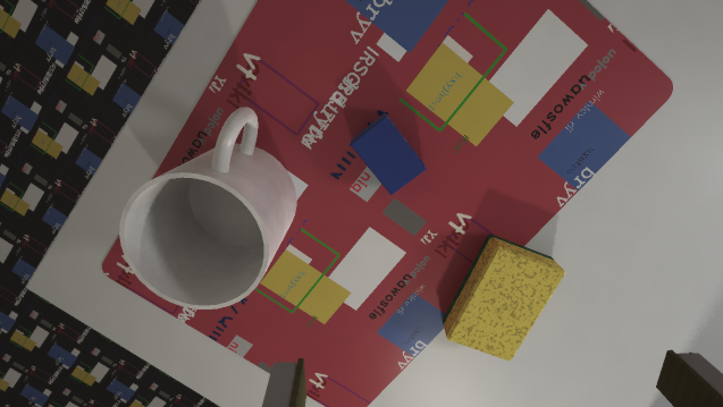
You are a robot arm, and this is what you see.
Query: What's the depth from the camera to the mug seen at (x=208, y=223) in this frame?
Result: about 337 millimeters
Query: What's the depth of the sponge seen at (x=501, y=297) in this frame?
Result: about 325 millimeters
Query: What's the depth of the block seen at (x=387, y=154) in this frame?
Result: about 293 millimeters
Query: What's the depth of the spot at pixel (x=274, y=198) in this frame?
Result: about 272 millimeters
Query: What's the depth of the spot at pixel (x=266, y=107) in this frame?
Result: about 309 millimeters
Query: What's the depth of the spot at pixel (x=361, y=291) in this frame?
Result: about 358 millimeters
